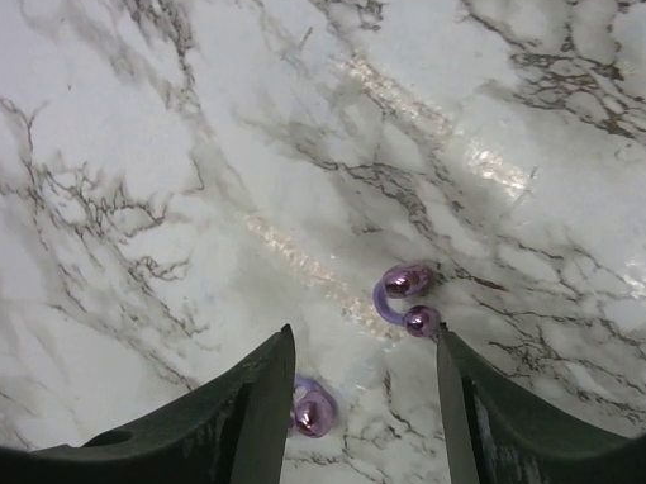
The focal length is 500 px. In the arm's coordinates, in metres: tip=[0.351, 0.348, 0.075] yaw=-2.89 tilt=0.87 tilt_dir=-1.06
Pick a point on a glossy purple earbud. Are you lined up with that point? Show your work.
Glossy purple earbud: at (312, 418)
Spot straight below the gripper: (408, 322)
Gap right in the image: about -0.039 m
Gap up in the image: about -0.040 m
Image right, in the arm's axes = (cos(yaw), sin(yaw)) = (cos(-2.89), sin(-2.89)) = (-0.969, -0.249)
Image up, in the arm's axes = (-sin(yaw), cos(yaw)) = (0.249, -0.969)
Move = gap right * image right + gap up * image up = -0.039 * (-0.969, -0.249) + (-0.040) * (0.249, -0.969) = (0.028, 0.048) m
Target = tip + move = (0.351, 0.348) + (0.028, 0.048) = (0.379, 0.396) m
Distance to move = sqrt(0.028^2 + 0.048^2) = 0.056 m
Lined up (within 0.02 m)? 0.056 >= 0.02, so no
